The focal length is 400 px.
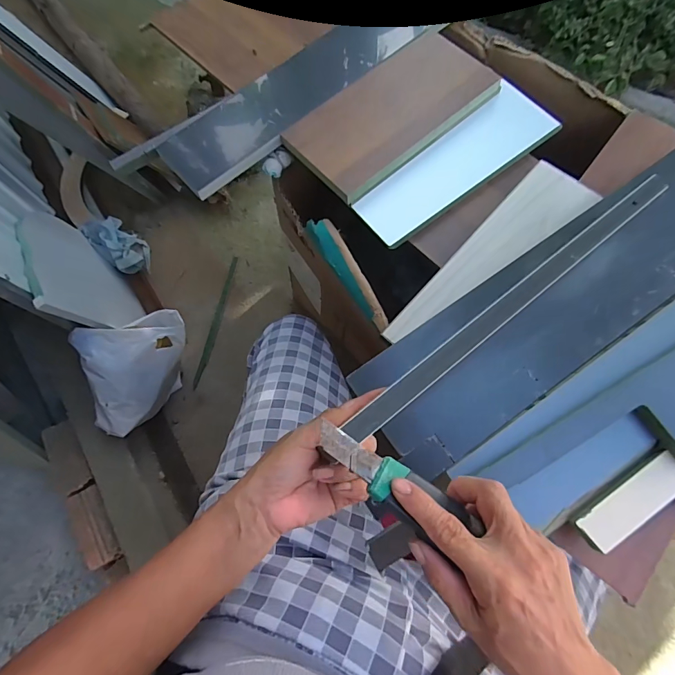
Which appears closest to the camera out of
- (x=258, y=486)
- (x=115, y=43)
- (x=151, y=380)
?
(x=258, y=486)

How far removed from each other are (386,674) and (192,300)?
969mm

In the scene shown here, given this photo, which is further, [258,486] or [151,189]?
[151,189]

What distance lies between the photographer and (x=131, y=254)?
1021mm

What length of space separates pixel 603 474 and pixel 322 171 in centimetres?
44.7

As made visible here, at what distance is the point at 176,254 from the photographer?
44.52 inches

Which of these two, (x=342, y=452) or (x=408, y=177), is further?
(x=408, y=177)

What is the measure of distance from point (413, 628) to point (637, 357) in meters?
0.32

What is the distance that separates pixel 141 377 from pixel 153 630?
63.6 centimetres

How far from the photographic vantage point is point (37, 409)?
113.7 centimetres

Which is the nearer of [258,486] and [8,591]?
[258,486]

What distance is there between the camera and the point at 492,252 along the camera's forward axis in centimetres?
46.4

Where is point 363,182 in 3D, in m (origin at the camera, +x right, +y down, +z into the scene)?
(0.033, -0.194, 0.497)

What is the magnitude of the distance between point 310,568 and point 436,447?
0.15 m

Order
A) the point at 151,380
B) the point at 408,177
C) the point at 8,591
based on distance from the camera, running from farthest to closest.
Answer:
the point at 8,591 > the point at 151,380 > the point at 408,177

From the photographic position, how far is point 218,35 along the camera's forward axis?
0.65 m

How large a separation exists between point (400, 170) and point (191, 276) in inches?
30.55

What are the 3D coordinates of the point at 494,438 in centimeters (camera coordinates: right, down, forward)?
(15.0, 9.6, 37.9)

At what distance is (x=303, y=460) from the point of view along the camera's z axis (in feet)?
0.98

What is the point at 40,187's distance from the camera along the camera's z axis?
1.07 m

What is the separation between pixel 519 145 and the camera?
1.700 feet

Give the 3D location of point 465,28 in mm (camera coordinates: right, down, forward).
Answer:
(198, -480, 615)

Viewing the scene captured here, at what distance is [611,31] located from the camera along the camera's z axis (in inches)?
48.43
